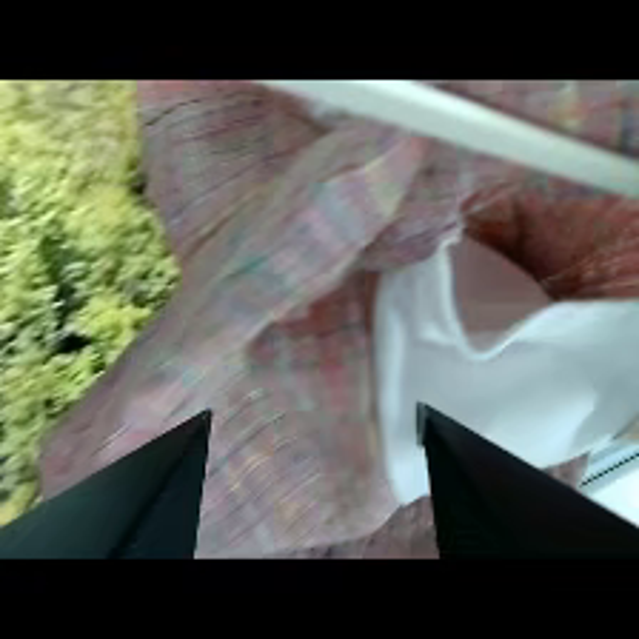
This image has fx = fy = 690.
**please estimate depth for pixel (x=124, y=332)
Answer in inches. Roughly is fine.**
Its depth is about 12in.

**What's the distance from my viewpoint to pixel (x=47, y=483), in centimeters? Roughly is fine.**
The camera is 27cm from pixel (x=47, y=483).

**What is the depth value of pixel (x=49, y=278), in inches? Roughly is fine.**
About 11in from the camera.

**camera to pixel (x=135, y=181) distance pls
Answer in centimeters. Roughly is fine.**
It's roughly 29cm from the lens.

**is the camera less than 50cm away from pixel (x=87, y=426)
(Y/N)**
Y.

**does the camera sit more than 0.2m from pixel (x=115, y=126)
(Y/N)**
Y.

